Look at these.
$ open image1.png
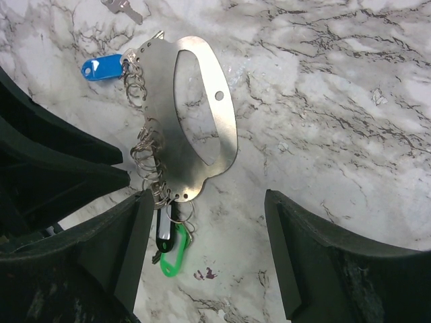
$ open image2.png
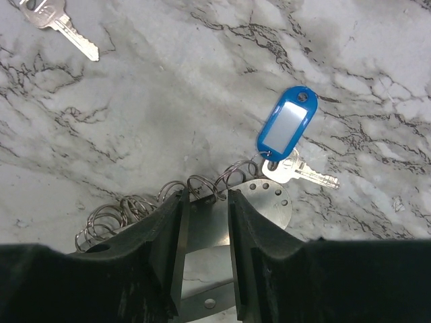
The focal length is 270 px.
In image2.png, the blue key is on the right.
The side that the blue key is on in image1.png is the left.
